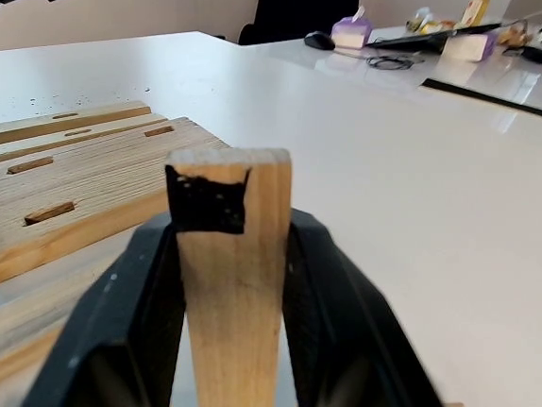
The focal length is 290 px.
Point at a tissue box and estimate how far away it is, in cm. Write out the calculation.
Location: (348, 34)
Opposite edges: (331, 31), (369, 34)
Size in the image = √((369 − 331)² + (34 − 31)²) = 38 px
True size ≈ 10.5 cm
Distance from the camera = focal length × true size / size in the image = 290 × 10.5 / 38 = 80.1 cm
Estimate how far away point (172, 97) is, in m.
0.50
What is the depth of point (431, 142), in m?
0.39
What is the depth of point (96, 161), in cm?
29.1
